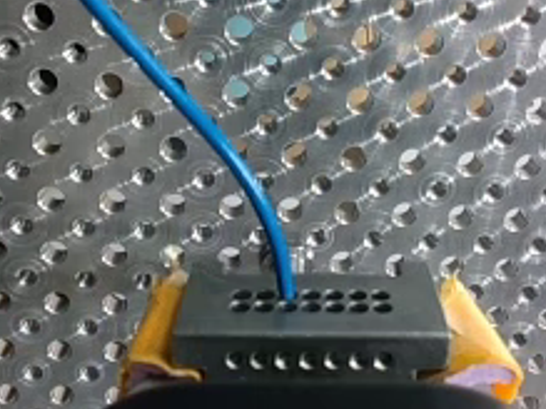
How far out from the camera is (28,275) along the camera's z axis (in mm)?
272

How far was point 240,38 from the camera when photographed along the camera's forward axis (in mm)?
237

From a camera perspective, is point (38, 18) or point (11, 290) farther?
point (11, 290)

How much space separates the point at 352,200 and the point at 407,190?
0.019 metres

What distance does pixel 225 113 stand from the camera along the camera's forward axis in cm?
24.6

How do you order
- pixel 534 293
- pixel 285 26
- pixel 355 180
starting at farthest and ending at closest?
pixel 534 293, pixel 355 180, pixel 285 26

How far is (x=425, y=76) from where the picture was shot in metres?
0.242

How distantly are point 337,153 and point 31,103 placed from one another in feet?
0.330

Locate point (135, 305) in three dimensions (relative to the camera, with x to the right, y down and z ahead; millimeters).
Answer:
(-50, 37, 274)

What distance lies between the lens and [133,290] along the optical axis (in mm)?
272

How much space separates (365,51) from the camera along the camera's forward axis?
0.784 ft

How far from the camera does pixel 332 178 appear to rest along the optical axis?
0.256m

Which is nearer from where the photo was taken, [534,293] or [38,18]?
[38,18]

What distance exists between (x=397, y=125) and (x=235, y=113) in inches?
2.14

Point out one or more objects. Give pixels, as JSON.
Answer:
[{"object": "connector", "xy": [312, 322]}, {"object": "blue cable", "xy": [153, 68]}]

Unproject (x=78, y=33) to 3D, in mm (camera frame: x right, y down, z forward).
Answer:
(-60, -53, 234)

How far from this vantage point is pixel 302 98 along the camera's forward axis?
25.1cm

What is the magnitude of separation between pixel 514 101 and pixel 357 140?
53 millimetres
